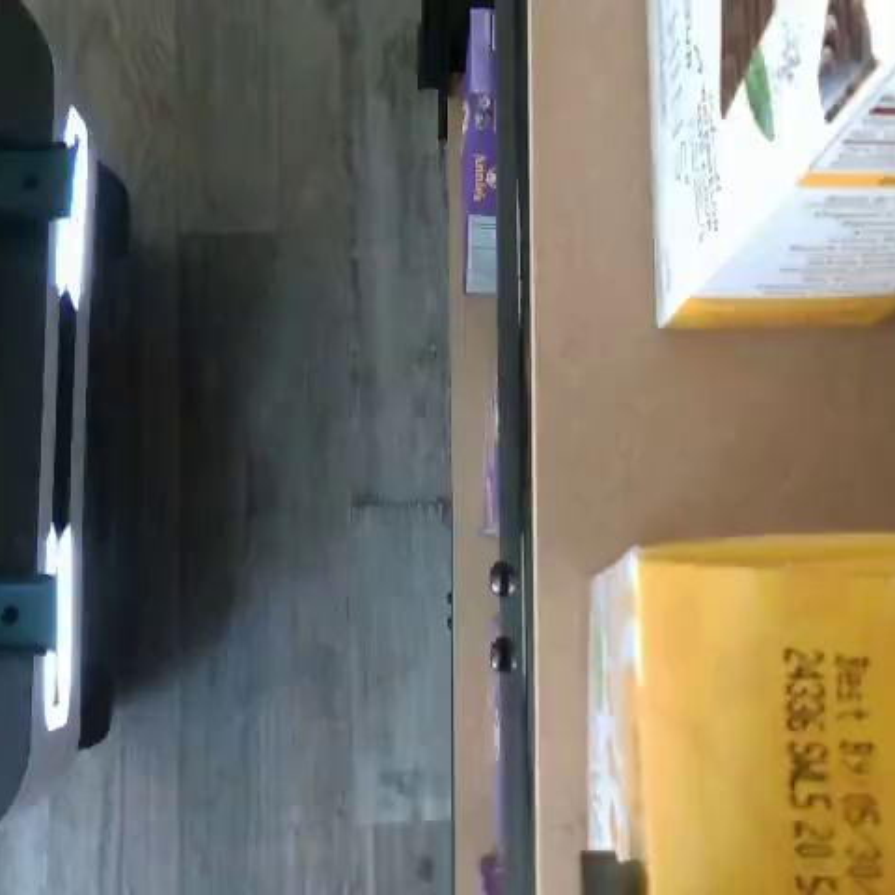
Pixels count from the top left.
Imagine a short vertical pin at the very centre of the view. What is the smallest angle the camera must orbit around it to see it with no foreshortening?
82 deg

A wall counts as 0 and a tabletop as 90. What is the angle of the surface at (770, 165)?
1 deg

